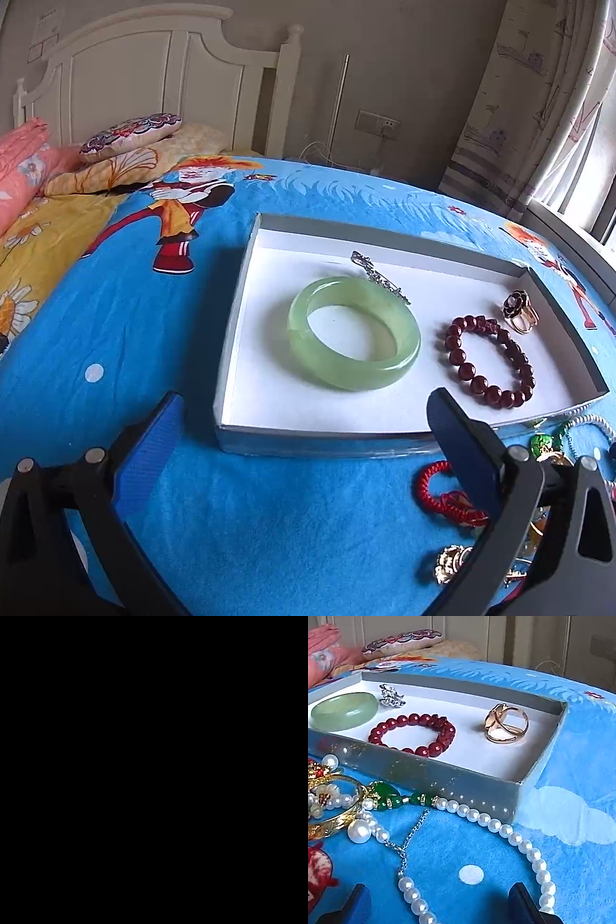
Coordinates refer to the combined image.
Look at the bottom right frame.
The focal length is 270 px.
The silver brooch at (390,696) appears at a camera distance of 31.3 cm.
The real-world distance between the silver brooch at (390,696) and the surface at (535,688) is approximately 23.4 cm.
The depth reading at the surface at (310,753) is 22.4 cm.
